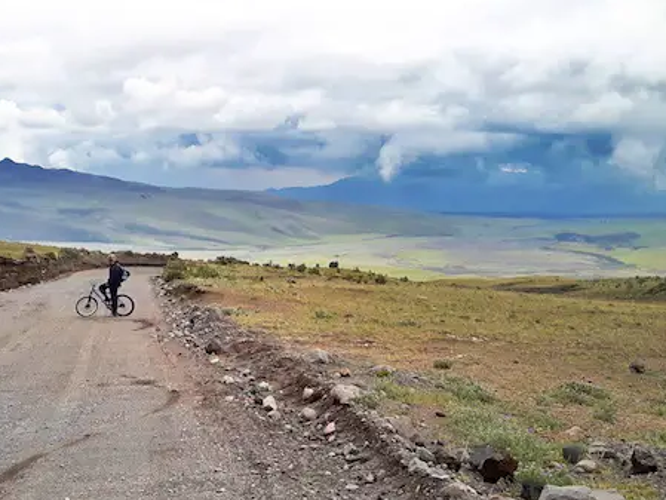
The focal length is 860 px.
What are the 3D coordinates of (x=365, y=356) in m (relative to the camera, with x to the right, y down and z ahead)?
(0.84, 2.82, 22.91)

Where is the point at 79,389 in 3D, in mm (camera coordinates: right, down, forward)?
(-5221, 2881, 17322)

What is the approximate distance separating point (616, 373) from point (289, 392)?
36.9 ft

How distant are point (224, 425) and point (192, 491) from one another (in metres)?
4.10

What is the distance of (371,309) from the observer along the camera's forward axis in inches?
1623

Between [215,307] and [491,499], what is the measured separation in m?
25.8

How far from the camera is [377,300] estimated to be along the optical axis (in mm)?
48747

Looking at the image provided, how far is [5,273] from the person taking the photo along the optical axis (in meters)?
57.7

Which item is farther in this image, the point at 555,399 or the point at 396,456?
the point at 555,399

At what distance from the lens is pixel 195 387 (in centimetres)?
1807

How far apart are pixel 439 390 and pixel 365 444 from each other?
507 centimetres

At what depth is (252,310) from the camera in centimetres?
3461

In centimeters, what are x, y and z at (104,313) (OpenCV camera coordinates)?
(-946, 266, 3496)

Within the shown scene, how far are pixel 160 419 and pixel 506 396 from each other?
25.2 ft

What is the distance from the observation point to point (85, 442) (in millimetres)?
12870

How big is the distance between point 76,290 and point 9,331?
73.3 ft

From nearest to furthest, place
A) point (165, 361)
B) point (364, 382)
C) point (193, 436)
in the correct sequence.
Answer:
point (193, 436), point (364, 382), point (165, 361)

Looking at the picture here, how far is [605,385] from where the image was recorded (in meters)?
22.2

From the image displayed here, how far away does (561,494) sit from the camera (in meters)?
10.1

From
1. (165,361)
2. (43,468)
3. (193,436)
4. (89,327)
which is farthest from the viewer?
(89,327)

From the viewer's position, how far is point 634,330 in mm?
39799

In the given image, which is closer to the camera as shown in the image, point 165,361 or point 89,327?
point 165,361

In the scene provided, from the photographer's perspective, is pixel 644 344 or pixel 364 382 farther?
pixel 644 344
